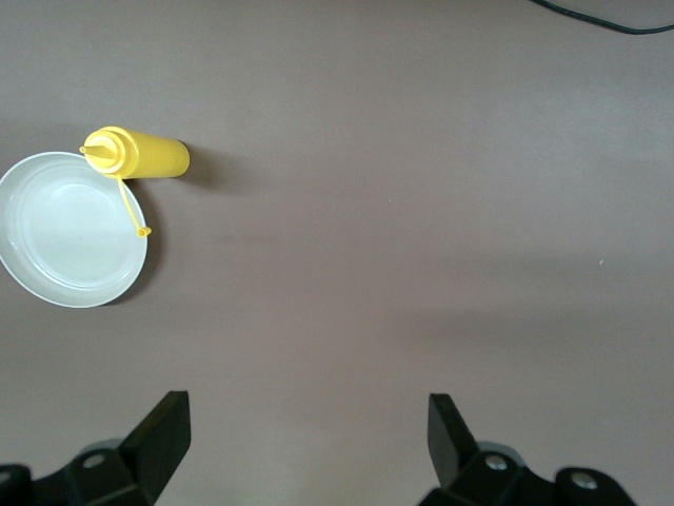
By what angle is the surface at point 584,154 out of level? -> Approximately 0 degrees.
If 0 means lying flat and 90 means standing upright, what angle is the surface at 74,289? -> Approximately 25 degrees.
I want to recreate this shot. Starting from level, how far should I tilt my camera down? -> Approximately 78 degrees.
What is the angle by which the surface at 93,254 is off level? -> Approximately 2 degrees.
